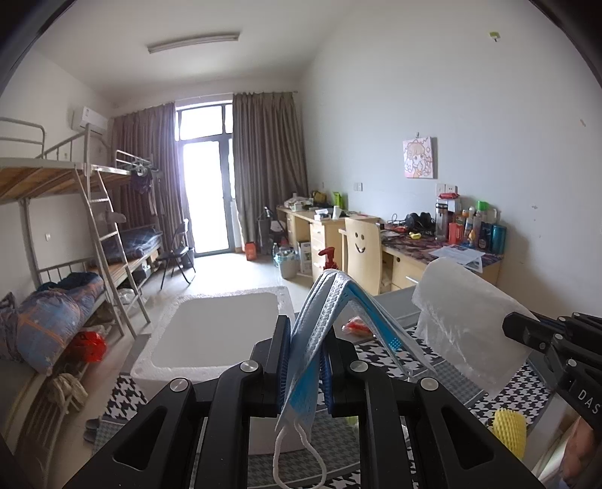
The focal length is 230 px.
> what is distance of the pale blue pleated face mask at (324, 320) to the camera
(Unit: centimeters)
10.0 cm
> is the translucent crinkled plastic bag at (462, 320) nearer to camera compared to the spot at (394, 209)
Yes
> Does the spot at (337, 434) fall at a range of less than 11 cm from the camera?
No
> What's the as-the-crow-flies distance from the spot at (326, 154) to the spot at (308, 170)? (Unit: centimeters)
77.4 cm
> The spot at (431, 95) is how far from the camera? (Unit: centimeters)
107.0 cm
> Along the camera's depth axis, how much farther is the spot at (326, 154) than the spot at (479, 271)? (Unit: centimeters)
212.8 cm
